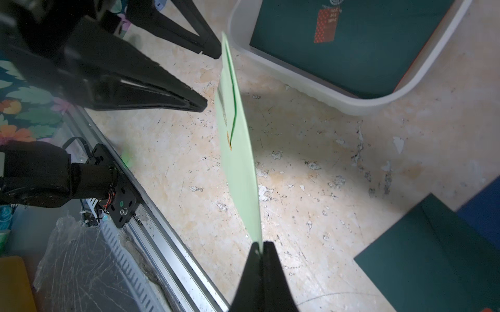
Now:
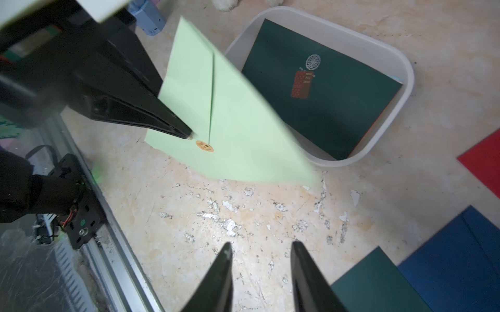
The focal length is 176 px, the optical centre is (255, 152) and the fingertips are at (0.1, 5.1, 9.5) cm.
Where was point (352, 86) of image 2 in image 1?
[390, 12]
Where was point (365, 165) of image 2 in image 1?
[409, 107]
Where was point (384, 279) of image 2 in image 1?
[441, 226]
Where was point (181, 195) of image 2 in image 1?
[209, 167]
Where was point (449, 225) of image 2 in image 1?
out of view
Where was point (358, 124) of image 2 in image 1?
[400, 57]
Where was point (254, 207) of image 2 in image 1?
[284, 170]
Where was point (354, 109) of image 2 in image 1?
[393, 39]
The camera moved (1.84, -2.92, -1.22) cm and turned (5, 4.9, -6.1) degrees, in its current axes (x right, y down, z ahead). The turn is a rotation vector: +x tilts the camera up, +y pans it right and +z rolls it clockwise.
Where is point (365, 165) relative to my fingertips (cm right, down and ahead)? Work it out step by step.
In image 1: (409, 107)
Lens distortion: small, but non-square pixels can throw off triangulation
Depth: about 24.0 cm
Right of the camera: about 15.1 cm
Down from the camera: about 1.6 cm
From the fingertips = (right, down, depth) - fingertips = (15.1, 1.6, 24.0) - (0.1, 5.1, 9.5) = (15.0, -3.5, 14.5) cm
Between the fingers? no
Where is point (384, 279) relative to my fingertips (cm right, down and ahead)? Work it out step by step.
In image 1: (441, 226)
Lens distortion: small
Without the rotation = (441, 226) rotated by (-5, -4.9, 6.1) degrees = (410, 256)
Parallax in x = 410 - 384 = 26 px
Pixels from centre = 410 - 255 = 155 px
Depth = (focal length * move right - pixels from centre * move ahead) / parallax = (176 * 1.84 - 155 * (-1.22)) / 26 = (323.84 - (-189.1)) / 26 = 512.94 / 26 = 19.7 cm
Right of the camera: about 14.5 cm
Down from the camera: about 13.3 cm
From the fingertips = (right, down, depth) - fingertips = (14.5, 13.3, 19.7) - (0.1, 5.1, 9.5) = (14.4, 8.2, 10.2) cm
Between the fingers? no
